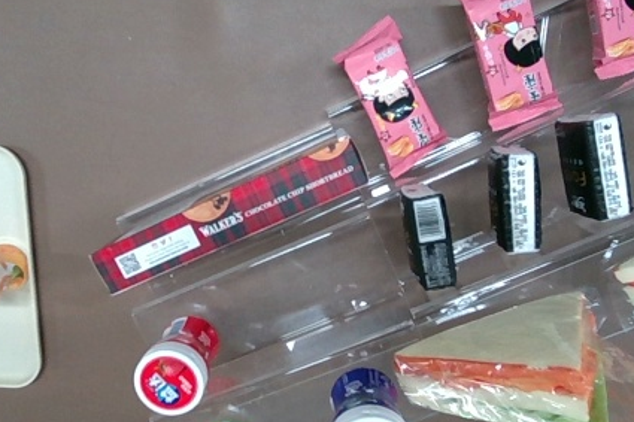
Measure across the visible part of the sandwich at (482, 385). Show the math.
Actual size ≈ 13.2 cm
Edge pixels: (406, 396), (601, 368)
Apparent size = sqrt((601 - 406)^2 + (396 - 368)^2) = 197 px
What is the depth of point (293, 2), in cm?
53.3
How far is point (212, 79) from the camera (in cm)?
55.5
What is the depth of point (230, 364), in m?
0.520
